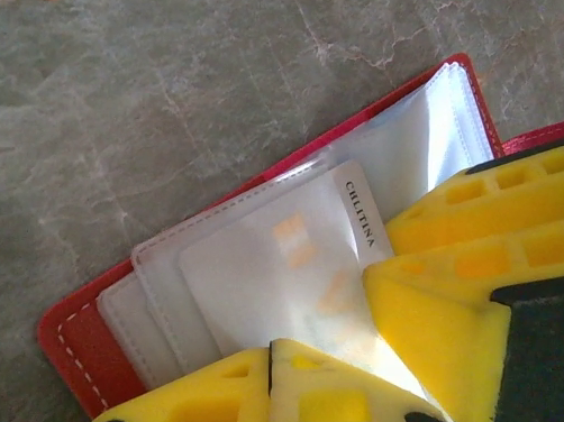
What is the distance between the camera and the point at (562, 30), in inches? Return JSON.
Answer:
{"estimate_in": 9.2}
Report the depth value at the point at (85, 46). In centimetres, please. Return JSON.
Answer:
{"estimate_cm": 8.7}
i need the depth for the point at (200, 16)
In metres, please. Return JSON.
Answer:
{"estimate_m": 0.103}
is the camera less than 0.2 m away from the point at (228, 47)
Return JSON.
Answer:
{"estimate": true}
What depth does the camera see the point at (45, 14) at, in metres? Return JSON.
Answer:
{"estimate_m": 0.083}
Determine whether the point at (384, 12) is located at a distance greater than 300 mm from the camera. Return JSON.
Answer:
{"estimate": false}
